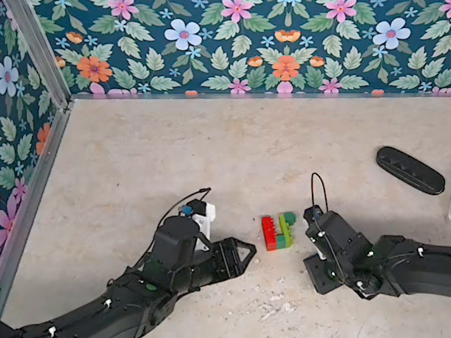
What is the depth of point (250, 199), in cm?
103.1
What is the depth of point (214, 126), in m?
1.169
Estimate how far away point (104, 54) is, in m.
1.156
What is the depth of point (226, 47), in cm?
115.1
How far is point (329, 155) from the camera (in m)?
1.104
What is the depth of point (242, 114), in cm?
119.4
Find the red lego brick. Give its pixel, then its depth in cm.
(269, 230), 95.5 cm
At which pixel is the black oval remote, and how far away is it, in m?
(399, 165), 1.045 m
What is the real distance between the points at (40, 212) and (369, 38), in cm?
85.1
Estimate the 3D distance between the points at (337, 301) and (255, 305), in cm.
15.8
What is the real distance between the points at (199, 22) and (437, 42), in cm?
58.0
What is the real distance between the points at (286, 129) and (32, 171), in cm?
62.8
